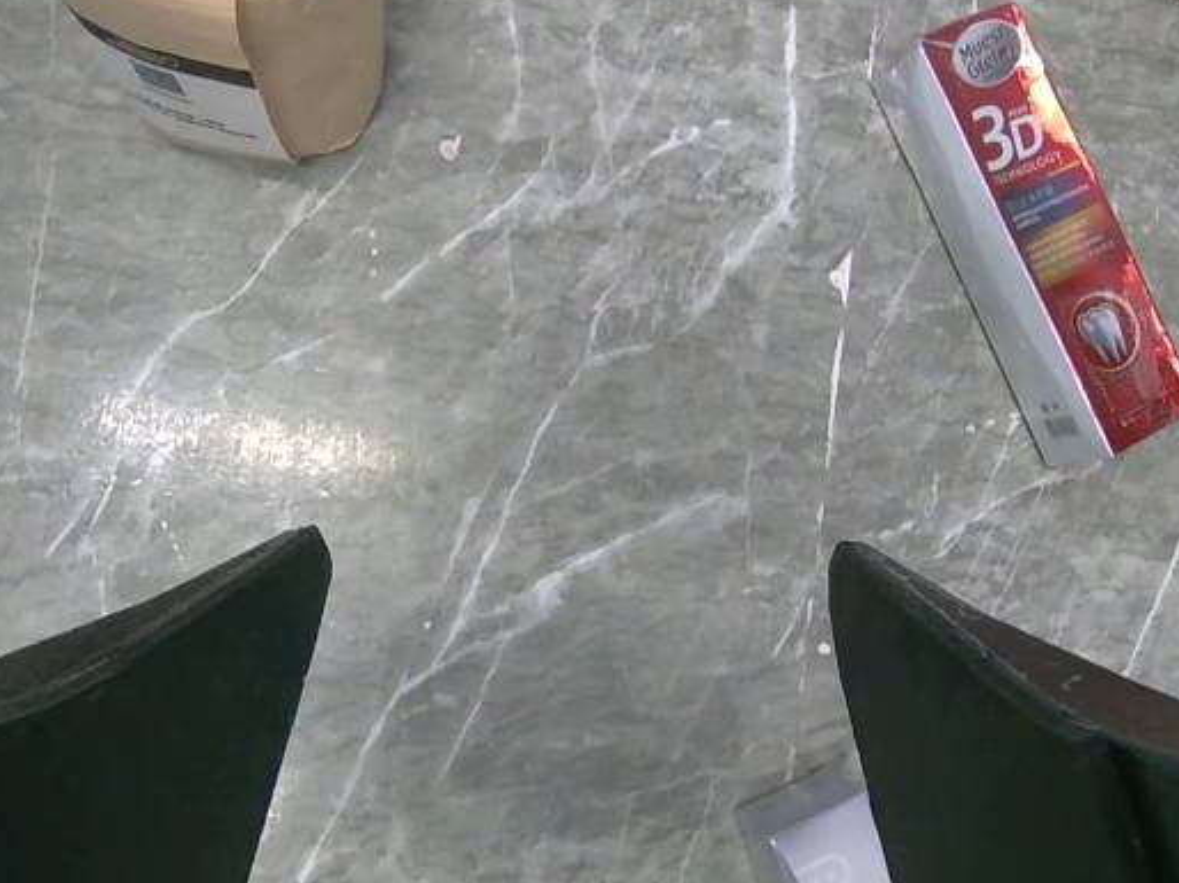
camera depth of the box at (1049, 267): 37.9cm
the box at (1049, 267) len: 19.3cm
